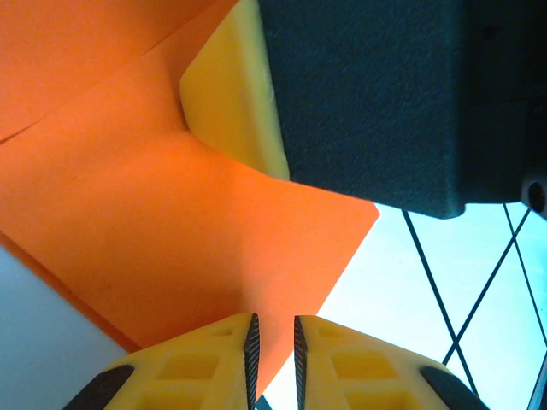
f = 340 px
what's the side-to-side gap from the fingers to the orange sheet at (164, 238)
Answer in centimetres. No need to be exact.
3 centimetres to the left
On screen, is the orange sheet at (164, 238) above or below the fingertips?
Above
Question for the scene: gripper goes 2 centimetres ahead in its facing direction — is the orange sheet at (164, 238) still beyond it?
No
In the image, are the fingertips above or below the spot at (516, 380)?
Above
